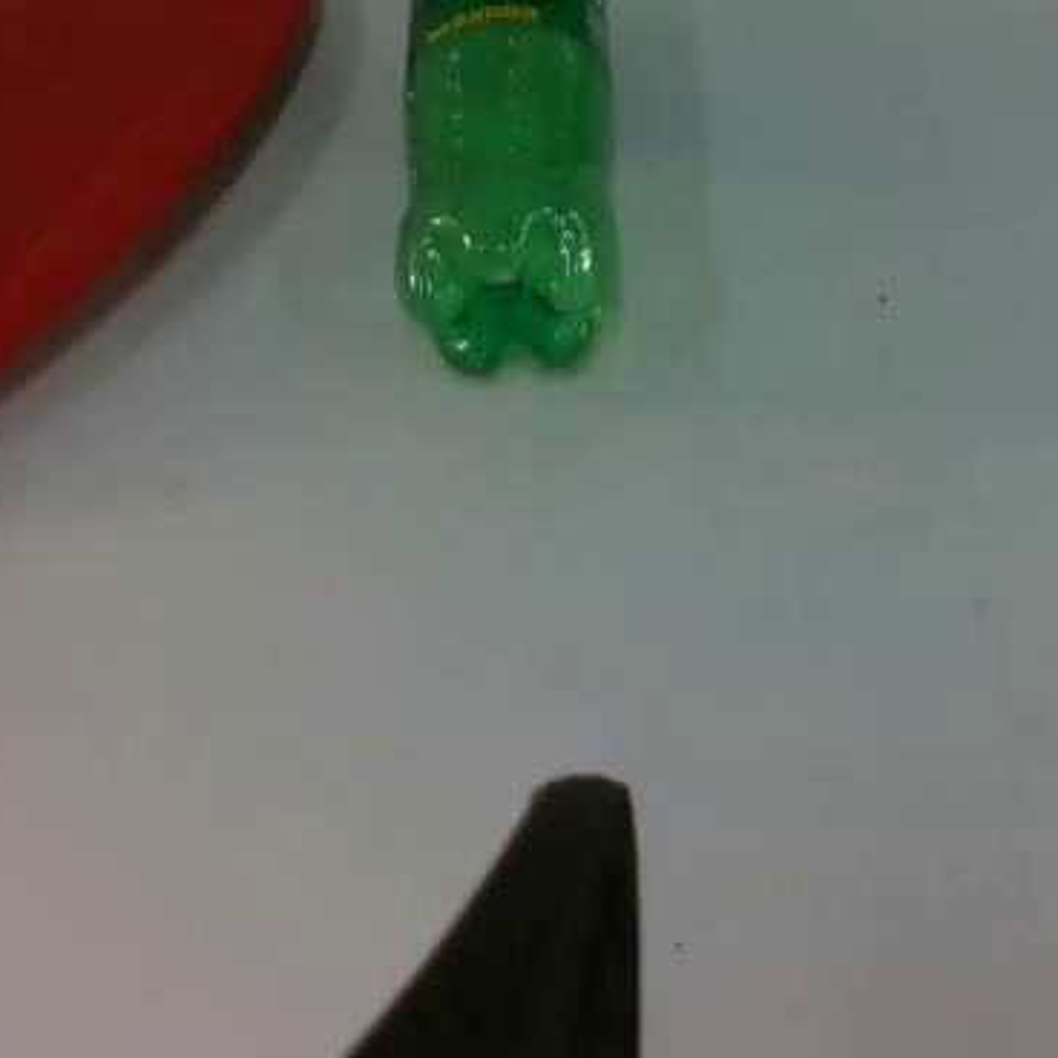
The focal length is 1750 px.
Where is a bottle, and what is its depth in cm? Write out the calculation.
Location: (507, 225)
Endpoints: (406, 90), (608, 90)
Apparent span = 608 − 406 = 202 px
True span ≈ 6.0 cm
Depth = focal length × true span / apparent span = 1750 × 6.0 / 202 = 52.0 cm
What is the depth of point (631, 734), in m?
0.44
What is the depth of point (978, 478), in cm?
48.8
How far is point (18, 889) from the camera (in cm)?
41.2
